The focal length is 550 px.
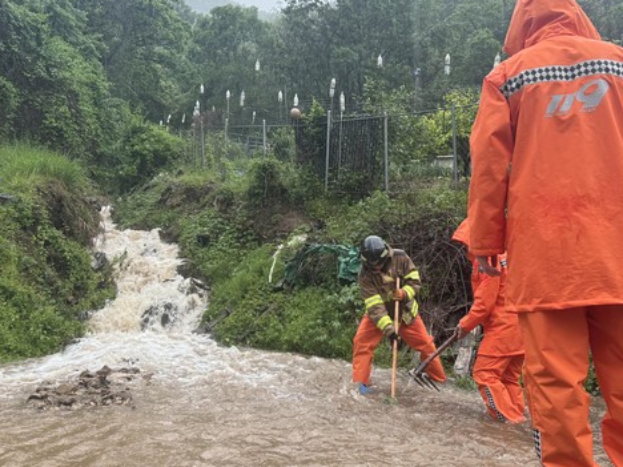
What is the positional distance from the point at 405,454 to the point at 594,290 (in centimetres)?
225

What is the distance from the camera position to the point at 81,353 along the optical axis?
8262 mm

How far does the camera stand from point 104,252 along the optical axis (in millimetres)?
13599

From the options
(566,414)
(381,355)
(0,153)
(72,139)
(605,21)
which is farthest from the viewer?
(605,21)

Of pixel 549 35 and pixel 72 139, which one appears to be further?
pixel 72 139

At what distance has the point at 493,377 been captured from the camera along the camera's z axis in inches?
184

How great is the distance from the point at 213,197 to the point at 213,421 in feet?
35.9

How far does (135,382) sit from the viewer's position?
6404mm

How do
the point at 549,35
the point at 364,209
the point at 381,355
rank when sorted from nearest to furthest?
the point at 549,35
the point at 381,355
the point at 364,209

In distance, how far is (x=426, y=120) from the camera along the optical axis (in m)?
12.6

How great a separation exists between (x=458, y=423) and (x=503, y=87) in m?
3.21

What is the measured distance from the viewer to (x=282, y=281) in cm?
957

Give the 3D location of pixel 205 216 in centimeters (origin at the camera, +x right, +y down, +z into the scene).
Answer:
(-265, -43, 1418)

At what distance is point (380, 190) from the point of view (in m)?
10.7

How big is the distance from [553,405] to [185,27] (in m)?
43.8

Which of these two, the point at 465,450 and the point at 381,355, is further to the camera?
the point at 381,355

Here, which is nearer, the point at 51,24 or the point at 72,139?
the point at 72,139

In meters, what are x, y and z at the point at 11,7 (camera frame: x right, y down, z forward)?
(-10.89, -8.23, 21.10)

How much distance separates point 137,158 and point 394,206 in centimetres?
1594

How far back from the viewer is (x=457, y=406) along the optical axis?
515 cm

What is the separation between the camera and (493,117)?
236 cm

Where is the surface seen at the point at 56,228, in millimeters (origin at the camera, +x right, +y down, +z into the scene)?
(-5575, -109, 12532)

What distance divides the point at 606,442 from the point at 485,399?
8.64ft
